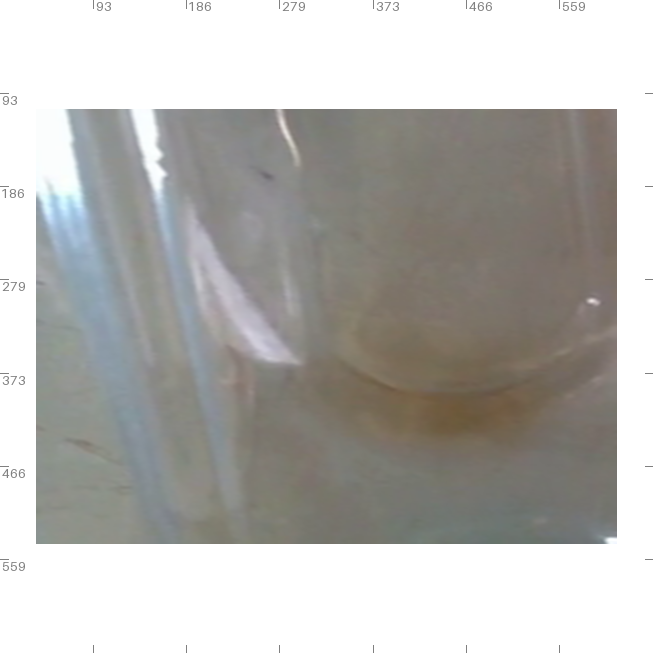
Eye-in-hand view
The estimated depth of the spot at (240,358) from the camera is 119 mm.
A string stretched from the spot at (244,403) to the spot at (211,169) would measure 33 mm.
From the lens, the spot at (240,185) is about 115 mm away.
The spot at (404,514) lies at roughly 118 mm from the camera.
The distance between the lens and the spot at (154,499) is 123 mm.
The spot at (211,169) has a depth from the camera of 116 mm.
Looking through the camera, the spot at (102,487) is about 124 mm away.
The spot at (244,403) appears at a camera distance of 120 mm.
